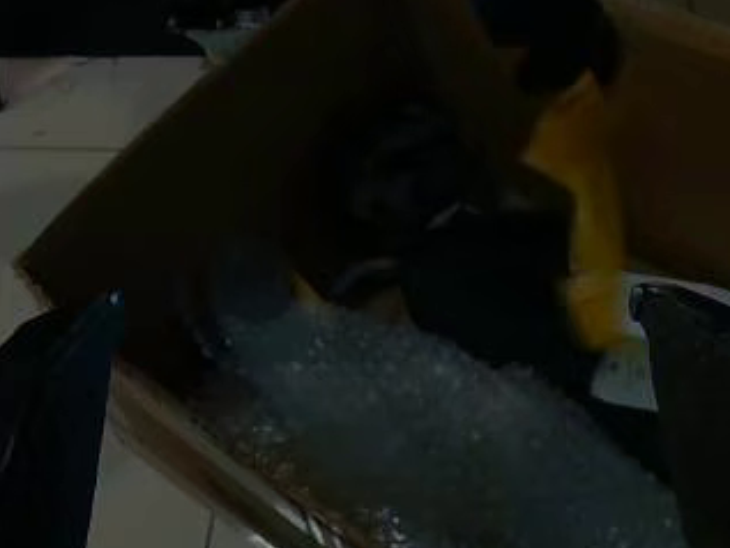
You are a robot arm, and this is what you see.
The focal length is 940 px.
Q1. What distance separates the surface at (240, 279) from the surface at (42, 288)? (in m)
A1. 0.118 metres

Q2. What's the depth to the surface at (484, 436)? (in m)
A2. 0.381 metres

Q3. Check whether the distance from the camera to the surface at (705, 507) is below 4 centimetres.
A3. No

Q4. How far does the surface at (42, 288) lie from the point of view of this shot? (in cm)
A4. 37.9 centimetres

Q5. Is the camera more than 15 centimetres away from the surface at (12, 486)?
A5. No

